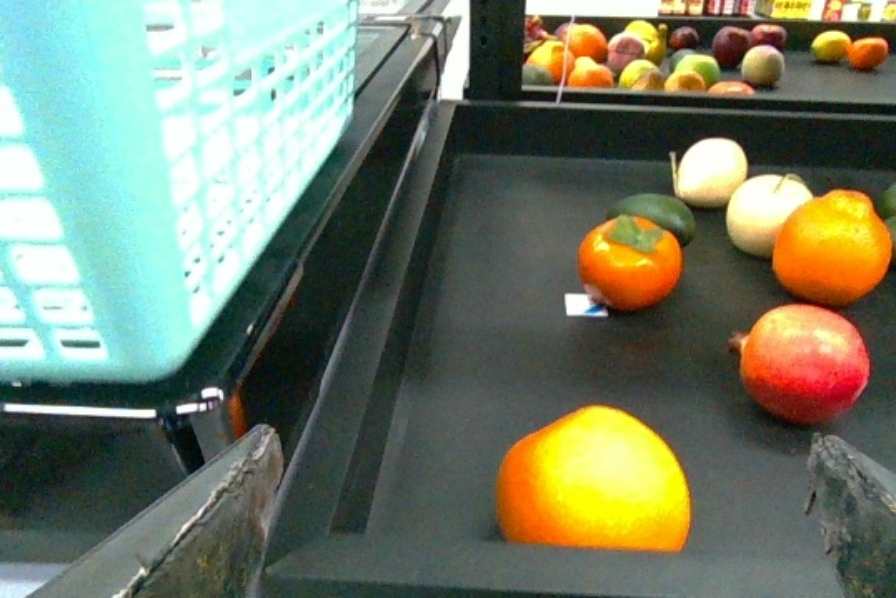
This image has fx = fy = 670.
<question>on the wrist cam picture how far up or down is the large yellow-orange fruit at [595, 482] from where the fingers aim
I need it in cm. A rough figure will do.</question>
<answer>down 15 cm</answer>
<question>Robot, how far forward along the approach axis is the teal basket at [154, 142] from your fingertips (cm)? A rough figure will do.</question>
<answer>11 cm</answer>
